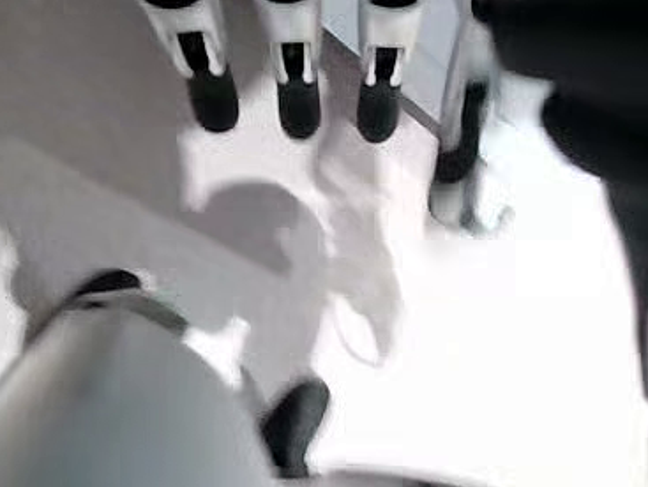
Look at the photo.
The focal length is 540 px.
Input: Compute the depth of the point at (505, 396) in camera coordinates.
A) 162.8cm
B) 38.1cm
C) 18.4cm
D) 78.7cm
Output: D)
Input: Compute the depth of the point at (46, 154) in camera coordinates.
A) 60.1cm
B) 96.4cm
C) 37.5cm
Output: A)
Input: Compute the depth of the point at (225, 263) in camera coordinates.
A) 65.5cm
B) 127.1cm
Output: A)
Input: Compute the depth of the point at (262, 194) in camera coordinates.
A) 69.1cm
B) 39.5cm
Output: A)
Input: Compute the depth of the point at (302, 272) in camera coordinates.
A) 19.0cm
B) 36.3cm
C) 69.4cm
Output: C)
Input: Compute the depth of the point at (481, 48) in camera coordinates.
A) 24.6cm
B) 51.1cm
Output: B)
Input: What is the depth value of the point at (133, 233)?
A) 62.0cm
B) 101.9cm
Output: A)
